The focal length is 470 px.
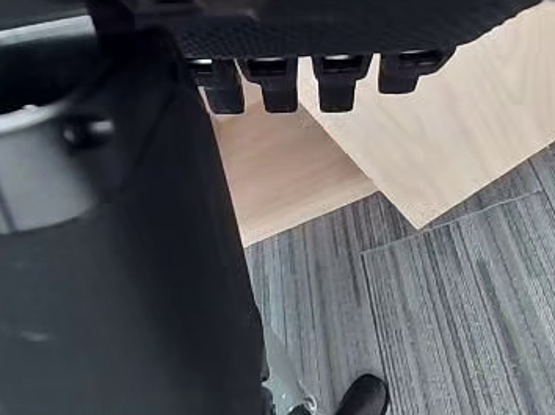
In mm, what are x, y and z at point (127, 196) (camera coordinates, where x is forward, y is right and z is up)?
(50, -16, 1)

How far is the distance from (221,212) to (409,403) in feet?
2.46

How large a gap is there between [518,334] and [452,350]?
0.10 m

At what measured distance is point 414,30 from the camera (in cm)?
6.6

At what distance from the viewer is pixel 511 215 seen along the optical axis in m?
0.75

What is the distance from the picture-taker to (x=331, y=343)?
83.7 cm

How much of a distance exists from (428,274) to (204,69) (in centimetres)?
75.1

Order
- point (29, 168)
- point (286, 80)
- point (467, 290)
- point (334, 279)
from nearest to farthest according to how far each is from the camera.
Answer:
point (29, 168) < point (286, 80) < point (467, 290) < point (334, 279)

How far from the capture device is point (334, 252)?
0.91m

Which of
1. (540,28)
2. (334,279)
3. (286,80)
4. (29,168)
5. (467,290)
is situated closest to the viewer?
(29,168)

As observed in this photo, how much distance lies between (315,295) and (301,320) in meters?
0.05

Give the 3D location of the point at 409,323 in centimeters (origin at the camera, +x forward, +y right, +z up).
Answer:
(77.2, 21.5, -18.7)

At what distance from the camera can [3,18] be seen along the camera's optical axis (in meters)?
0.05

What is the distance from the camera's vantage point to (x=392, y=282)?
0.82 meters

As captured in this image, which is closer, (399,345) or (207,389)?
(207,389)

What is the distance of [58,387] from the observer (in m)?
0.05

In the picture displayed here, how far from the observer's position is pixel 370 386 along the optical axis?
0.76 meters

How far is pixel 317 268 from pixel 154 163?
0.88m

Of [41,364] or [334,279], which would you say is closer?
[41,364]

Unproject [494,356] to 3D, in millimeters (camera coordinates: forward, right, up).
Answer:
(681, 310, -211)

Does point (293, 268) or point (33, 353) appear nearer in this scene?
point (33, 353)

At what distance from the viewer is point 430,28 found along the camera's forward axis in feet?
0.22

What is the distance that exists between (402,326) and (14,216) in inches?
31.08
